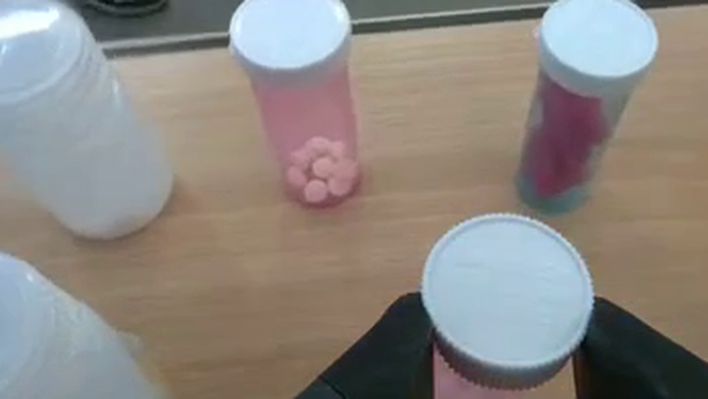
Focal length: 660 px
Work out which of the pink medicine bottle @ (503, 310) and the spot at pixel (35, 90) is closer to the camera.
the pink medicine bottle @ (503, 310)

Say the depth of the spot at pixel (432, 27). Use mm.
Approximately 228 mm.

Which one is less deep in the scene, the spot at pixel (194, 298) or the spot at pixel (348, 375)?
The spot at pixel (348, 375) is in front.

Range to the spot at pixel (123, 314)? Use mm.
About 183 mm.

